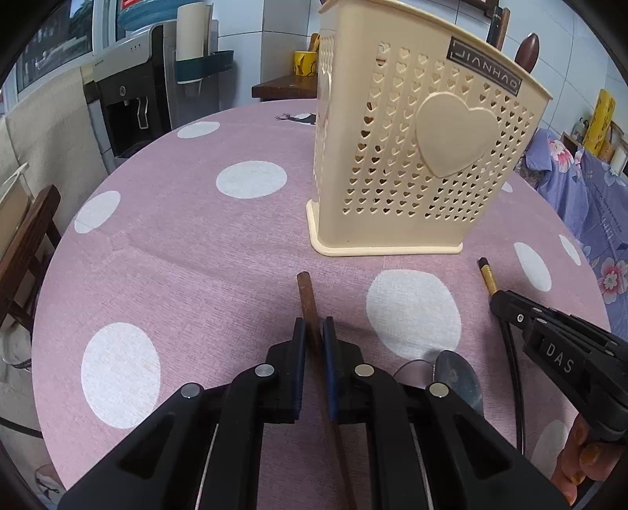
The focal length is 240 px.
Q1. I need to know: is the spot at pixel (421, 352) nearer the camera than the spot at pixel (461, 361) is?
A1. No

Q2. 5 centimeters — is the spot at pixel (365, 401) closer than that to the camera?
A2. No

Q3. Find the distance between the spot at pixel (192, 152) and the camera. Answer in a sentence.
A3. The spot at pixel (192, 152) has a depth from the camera of 24.9 centimeters.

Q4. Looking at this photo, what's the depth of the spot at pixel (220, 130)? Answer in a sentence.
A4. Looking through the camera, the spot at pixel (220, 130) is about 29.4 centimeters away.

